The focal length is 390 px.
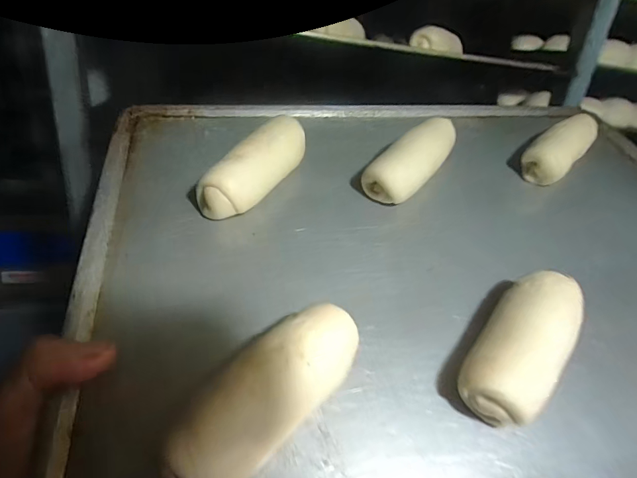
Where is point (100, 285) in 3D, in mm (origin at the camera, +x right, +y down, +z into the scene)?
(-119, 25, 216)

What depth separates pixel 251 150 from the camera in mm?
258

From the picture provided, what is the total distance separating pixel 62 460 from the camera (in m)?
0.161

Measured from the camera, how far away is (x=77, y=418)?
172 millimetres

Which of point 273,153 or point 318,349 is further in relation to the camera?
point 273,153

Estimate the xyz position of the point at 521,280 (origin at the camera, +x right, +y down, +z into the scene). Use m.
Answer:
(0.115, 0.023, 0.222)

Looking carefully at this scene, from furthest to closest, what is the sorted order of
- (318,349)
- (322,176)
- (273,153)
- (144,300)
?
1. (322,176)
2. (273,153)
3. (144,300)
4. (318,349)

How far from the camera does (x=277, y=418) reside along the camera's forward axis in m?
0.155

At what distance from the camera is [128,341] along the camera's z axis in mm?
196

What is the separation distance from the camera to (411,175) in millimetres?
277

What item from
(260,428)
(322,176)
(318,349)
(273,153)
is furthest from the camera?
(322,176)

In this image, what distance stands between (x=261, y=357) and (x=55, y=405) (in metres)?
0.094

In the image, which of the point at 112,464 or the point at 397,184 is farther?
the point at 397,184

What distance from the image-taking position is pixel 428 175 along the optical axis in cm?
29.1

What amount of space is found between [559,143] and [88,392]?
352 mm

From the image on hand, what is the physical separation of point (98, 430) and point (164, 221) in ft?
0.412

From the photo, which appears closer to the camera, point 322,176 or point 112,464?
point 112,464

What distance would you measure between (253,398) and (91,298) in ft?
0.376

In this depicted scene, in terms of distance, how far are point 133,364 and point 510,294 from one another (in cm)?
19.9

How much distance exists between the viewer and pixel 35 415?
0.165 metres

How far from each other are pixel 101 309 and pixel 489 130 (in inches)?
13.79

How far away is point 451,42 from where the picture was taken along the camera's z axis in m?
0.436

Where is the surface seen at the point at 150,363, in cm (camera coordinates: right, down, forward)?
(-8.0, 6.0, 18.8)
